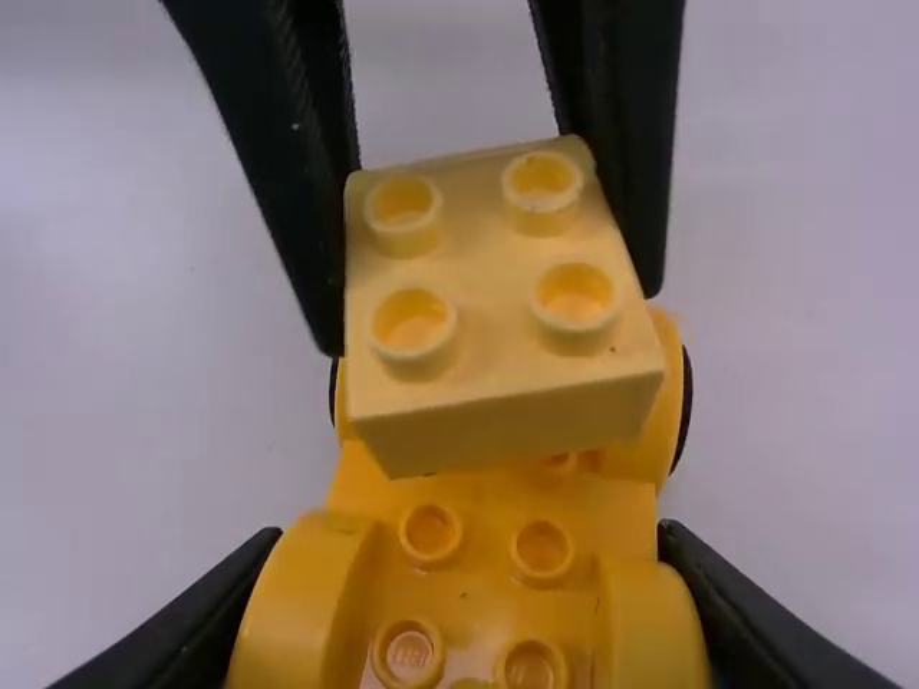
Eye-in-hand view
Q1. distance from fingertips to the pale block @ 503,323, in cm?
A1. 5.2

